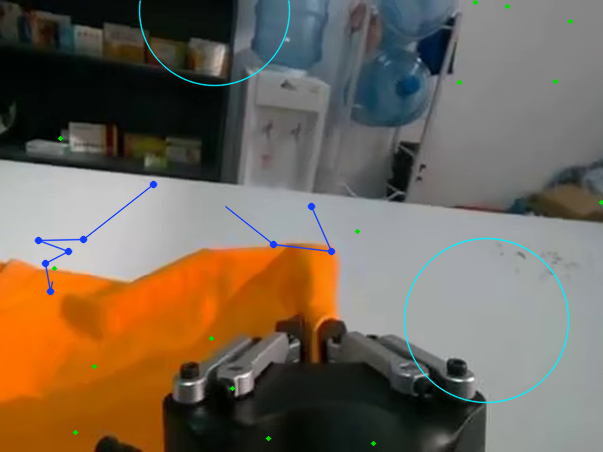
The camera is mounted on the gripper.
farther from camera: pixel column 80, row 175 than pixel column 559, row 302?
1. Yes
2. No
1
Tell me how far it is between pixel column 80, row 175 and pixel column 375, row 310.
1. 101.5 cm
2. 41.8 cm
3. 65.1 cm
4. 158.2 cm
2
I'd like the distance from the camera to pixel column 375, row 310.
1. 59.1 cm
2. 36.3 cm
2
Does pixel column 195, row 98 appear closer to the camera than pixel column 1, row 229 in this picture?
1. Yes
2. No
2
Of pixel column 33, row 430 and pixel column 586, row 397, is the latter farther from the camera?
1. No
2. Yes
2
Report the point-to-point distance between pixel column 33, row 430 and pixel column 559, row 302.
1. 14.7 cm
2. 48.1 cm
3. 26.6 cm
2
